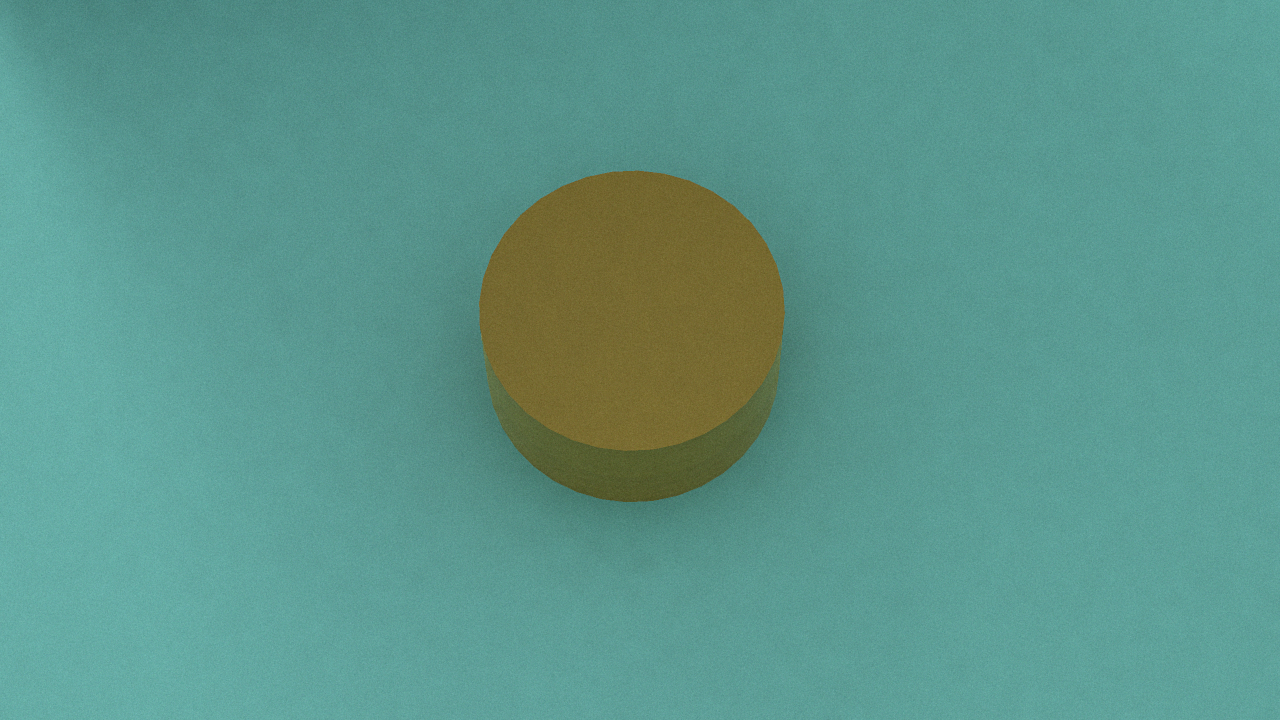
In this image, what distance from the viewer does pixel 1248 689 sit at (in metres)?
0.410

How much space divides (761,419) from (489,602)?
47 mm

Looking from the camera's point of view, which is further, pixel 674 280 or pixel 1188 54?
pixel 1188 54

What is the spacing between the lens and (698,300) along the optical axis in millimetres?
410

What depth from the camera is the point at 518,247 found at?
414mm

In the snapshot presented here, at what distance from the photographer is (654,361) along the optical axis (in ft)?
1.335

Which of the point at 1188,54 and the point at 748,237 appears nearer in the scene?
the point at 748,237

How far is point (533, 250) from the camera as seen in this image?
41.3 centimetres

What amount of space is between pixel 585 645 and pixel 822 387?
53 millimetres

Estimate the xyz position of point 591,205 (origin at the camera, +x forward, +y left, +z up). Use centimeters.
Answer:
(41.6, 0.7, 2.2)

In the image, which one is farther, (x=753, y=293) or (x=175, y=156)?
(x=175, y=156)

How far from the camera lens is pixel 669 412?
404 mm

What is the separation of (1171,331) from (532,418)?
0.098 meters

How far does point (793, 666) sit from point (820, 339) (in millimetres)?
51

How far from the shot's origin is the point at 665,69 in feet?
1.471

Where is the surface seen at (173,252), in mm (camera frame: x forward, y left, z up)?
(437, 70, 16)

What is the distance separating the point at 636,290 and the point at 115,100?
9.3 cm

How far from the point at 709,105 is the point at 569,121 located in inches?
0.85

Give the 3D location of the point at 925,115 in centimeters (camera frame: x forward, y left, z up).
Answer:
(44.5, -4.4, 3.7)

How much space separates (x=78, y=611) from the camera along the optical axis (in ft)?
1.362

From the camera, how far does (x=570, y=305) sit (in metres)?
0.410
